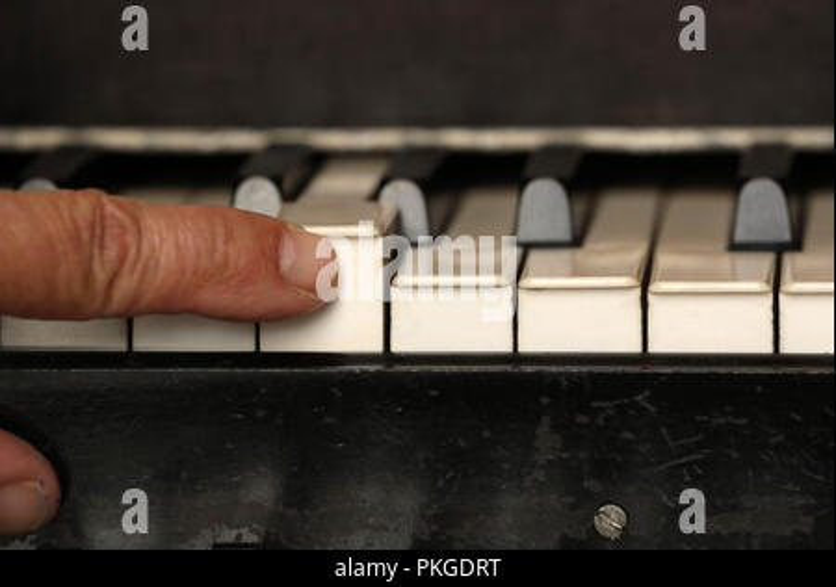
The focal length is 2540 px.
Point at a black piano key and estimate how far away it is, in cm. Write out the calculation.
Pixel: (764, 199)
Opposite edges: (760, 249), (768, 145)
Size in the image = √((768 - 760)² + (249 - 145)²) = 104 px
Actual size ≈ 2.1 cm
Distance from the camera = focal length × actual size / size in the image = 2540 × 2.1 / 104 = 51.3 cm
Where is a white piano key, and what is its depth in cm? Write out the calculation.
Pixel: (461, 285)
Opposite edges: (426, 352), (511, 186)
Size in the image = √((511 - 426)² + (352 - 186)²) = 186 px
Actual size ≈ 3.5 cm
Distance from the camera = focal length × actual size / size in the image = 2540 × 3.5 / 186 = 47.8 cm
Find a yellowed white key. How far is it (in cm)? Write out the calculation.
Pixel: (353, 255)
Opposite edges: (329, 352), (355, 158)
Size in the image = √((355 - 329)² + (352 - 158)²) = 196 px
Actual size ≈ 3.7 cm
Distance from the camera = focal length × actual size / size in the image = 2540 × 3.7 / 196 = 47.9 cm
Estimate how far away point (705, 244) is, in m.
0.505
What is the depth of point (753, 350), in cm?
47.5
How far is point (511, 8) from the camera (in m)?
0.560
